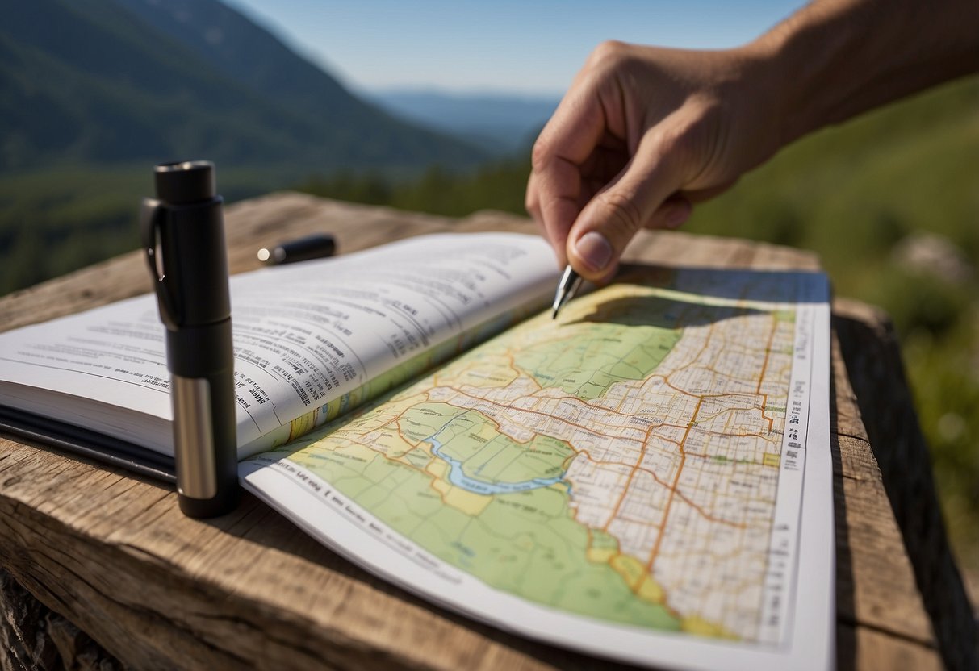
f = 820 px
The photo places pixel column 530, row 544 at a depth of 290 millimetres.
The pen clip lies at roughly 286 millimetres from the camera.
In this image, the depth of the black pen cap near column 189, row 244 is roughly 284 millimetres.
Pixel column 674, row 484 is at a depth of 319 millimetres.
